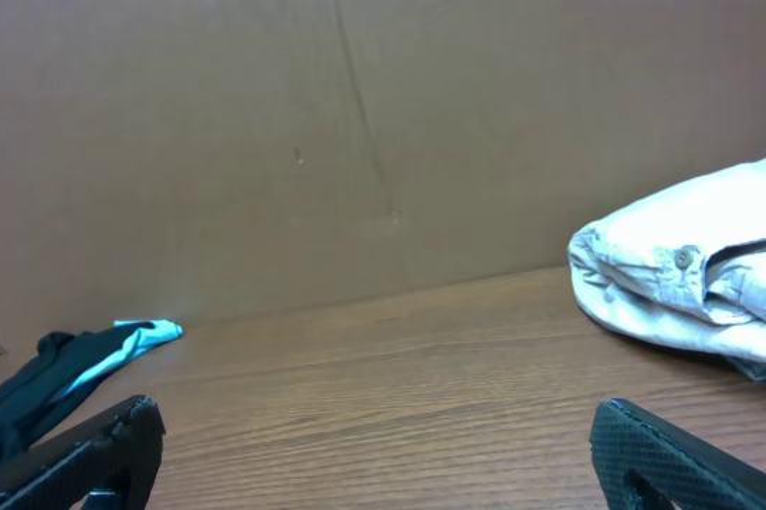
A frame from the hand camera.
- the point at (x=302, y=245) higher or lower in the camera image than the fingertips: higher
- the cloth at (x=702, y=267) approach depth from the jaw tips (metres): 0.233
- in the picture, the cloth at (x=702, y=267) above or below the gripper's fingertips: above
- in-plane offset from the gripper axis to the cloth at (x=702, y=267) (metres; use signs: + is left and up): [-0.240, -0.078]
